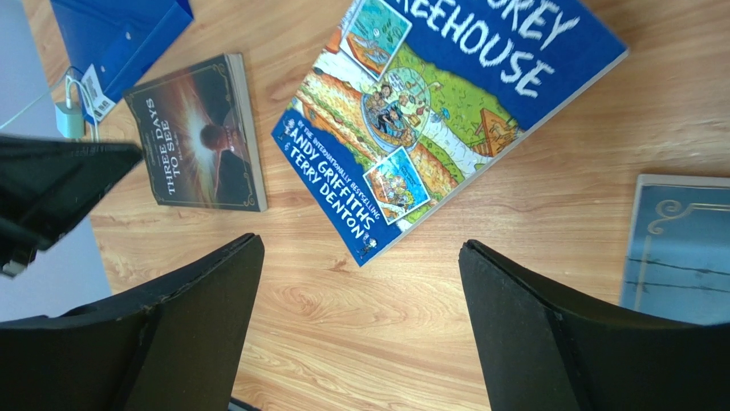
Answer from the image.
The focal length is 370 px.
If I crop the image to keep only what lies right of the gripper, will the blue book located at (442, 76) still be in the crop? Yes
Should a person facing the camera turn right to look at the thin dark cover located at (183, 107)? Yes
